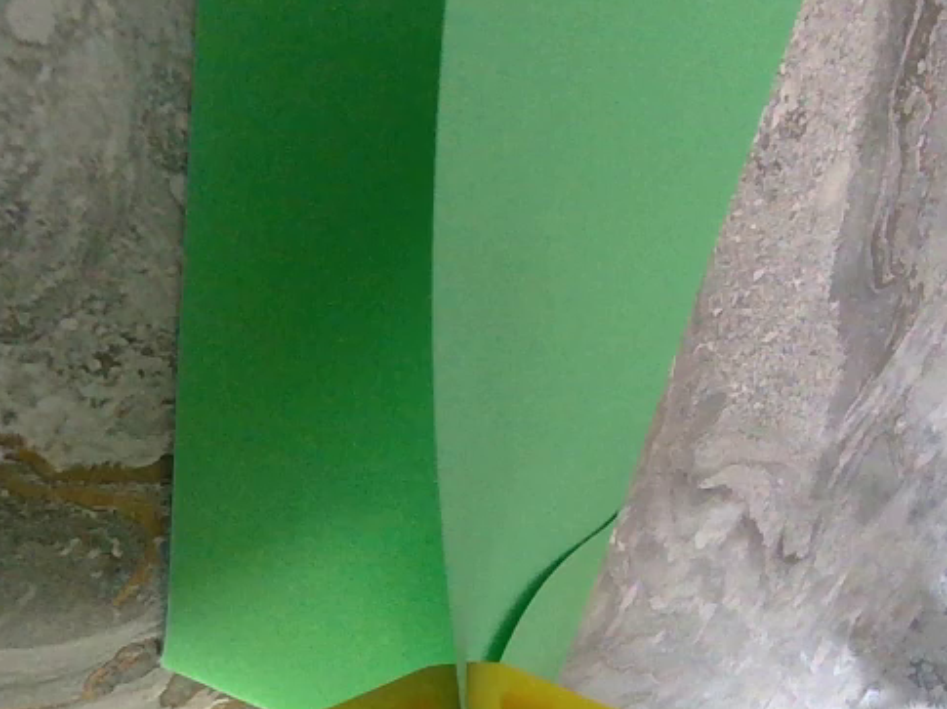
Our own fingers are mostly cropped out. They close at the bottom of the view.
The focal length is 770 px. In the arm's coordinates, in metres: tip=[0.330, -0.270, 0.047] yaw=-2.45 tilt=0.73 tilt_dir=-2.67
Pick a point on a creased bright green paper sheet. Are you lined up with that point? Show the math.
Creased bright green paper sheet: at (455, 213)
Where the gripper would land if lowered vertically: (405, 651)
Error right in the picture ≈ 0.013 m
Error up in the picture ≈ 0.054 m
Picture right, in the arm's axes = (cos(yaw), sin(yaw)) = (cos(-2.45), sin(-2.45)) = (-0.770, -0.638)
Picture up, in the arm's axes = (-sin(yaw), cos(yaw)) = (0.638, -0.770)
Move = error right × picture right + error up × picture up = 0.013 × (-0.770, -0.638) + 0.054 × (0.638, -0.770) = (0.024, -0.050) m
Goal = tip + move = (0.330, -0.270) + (0.024, -0.050) = (0.354, -0.320) m
Distance to move = √(0.024² + (-0.050)²) = 0.055 m
Lined up (within 0.02 m)? 0.055 ≥ 0.02, so no
